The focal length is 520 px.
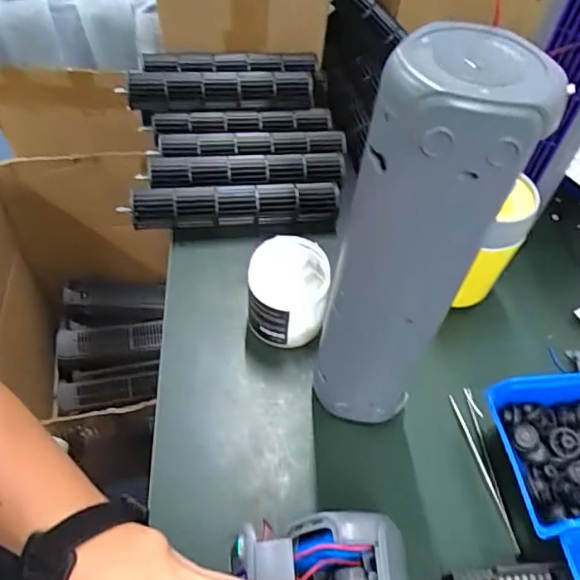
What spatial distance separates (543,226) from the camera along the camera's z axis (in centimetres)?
64.6

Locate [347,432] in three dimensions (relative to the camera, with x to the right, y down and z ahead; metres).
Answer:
(0.051, 0.127, 0.467)

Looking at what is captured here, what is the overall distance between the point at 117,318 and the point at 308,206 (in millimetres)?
762

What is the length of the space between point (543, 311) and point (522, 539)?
0.805ft

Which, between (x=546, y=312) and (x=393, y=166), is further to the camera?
(x=546, y=312)

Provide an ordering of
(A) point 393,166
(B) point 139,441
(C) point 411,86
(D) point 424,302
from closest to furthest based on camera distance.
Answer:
(C) point 411,86 < (A) point 393,166 < (D) point 424,302 < (B) point 139,441

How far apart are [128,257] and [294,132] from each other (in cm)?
67.0

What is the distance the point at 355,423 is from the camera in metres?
0.465

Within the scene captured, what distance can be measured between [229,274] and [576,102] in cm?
37.8

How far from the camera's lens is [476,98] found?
228 millimetres

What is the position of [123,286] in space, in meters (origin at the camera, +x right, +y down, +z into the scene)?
(-0.399, -0.009, 1.251)

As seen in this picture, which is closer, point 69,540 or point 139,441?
point 69,540

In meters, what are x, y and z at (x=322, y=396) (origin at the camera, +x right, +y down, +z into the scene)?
(0.029, 0.093, 0.459)

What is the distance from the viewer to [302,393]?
480mm

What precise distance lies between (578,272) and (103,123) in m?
1.071

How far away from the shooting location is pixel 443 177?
0.254 m

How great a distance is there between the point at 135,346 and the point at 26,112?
659 millimetres

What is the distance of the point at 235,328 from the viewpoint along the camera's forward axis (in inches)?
20.76

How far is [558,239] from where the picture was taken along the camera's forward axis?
0.631 metres

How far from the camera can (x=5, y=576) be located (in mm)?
462

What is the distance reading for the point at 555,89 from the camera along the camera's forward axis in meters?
0.242

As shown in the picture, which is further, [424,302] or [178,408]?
[178,408]

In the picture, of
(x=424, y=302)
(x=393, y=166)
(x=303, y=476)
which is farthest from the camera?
(x=303, y=476)
